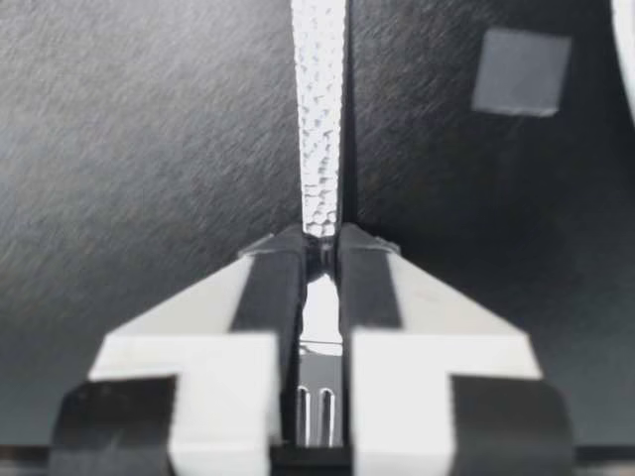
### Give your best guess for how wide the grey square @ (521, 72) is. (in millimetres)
Around 17 mm across.

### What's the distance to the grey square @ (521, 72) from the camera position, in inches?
I'd say 5 in.

